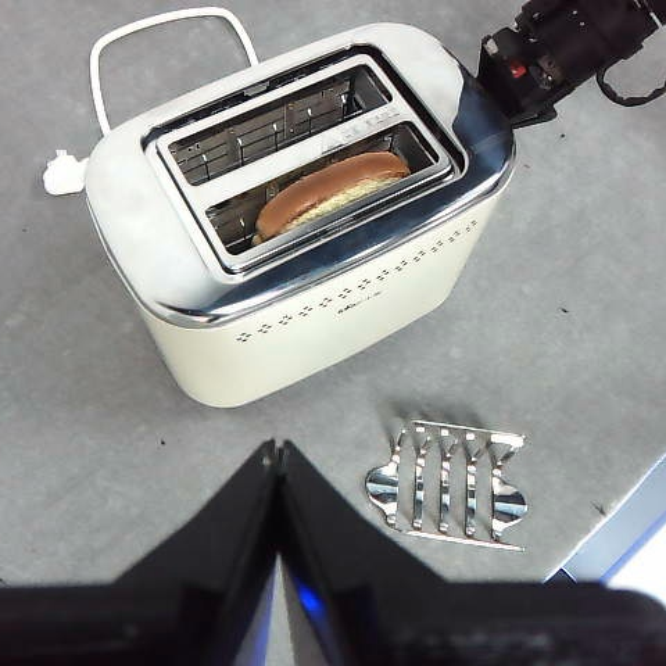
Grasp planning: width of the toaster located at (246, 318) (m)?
0.250
